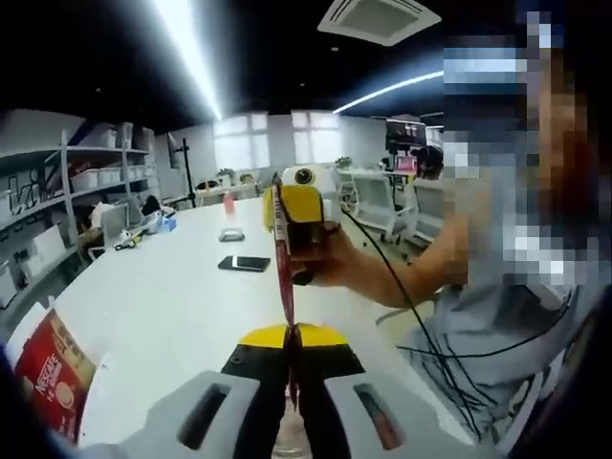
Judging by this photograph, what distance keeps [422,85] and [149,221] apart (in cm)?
449.3

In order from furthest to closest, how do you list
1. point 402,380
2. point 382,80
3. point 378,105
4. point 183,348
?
point 378,105
point 382,80
point 183,348
point 402,380

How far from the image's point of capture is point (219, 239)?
82.8 cm

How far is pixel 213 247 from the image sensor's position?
0.779m

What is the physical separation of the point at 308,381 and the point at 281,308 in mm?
391

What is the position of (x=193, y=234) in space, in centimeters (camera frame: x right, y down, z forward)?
(-55.3, 1.9, 94.1)

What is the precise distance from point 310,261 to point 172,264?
25.20 inches

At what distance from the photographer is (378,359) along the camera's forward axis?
27.3cm

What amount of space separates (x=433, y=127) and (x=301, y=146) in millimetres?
3634

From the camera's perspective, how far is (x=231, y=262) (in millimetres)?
637

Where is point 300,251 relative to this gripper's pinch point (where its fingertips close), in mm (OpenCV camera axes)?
(3, -28, 107)

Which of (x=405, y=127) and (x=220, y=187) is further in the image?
(x=220, y=187)

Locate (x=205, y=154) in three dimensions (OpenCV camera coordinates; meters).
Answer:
(-2.326, -1.869, 4.274)

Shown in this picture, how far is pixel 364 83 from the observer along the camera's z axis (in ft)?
9.799

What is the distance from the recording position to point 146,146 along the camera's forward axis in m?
3.047

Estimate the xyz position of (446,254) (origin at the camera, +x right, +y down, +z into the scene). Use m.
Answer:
(0.255, 0.042, 0.284)

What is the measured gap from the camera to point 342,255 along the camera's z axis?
26.5 cm

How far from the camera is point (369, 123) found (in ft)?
15.884

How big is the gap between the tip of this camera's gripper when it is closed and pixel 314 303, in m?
0.333

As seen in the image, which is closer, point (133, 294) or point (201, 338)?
point (201, 338)

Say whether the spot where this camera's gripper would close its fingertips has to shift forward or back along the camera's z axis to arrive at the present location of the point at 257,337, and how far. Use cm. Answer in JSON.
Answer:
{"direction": "back", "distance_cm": 3.2}

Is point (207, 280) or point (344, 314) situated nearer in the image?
point (344, 314)

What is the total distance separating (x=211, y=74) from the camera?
7.154 ft

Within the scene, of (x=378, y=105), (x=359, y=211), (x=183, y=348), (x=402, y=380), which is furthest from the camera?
(x=378, y=105)

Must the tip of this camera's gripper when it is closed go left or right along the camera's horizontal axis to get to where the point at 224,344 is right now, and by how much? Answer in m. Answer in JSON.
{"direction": "left", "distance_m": 0.145}

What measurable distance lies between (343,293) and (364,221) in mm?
1567

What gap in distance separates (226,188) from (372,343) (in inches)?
120.38
